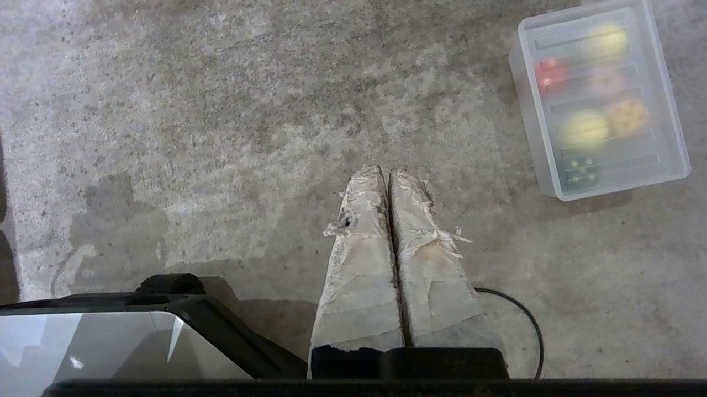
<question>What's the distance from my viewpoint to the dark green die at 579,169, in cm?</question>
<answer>Roughly 52.0 cm.</answer>
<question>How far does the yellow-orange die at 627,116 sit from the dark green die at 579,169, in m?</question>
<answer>approx 0.103 m</answer>
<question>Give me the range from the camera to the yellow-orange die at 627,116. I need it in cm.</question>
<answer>About 51.6 cm.</answer>
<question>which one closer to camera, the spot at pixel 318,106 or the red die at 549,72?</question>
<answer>The red die at 549,72 is the nearer one.</answer>
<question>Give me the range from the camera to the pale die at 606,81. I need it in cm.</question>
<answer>52.1 cm, roughly.</answer>
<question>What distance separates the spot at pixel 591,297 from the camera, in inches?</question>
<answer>22.3 in.</answer>
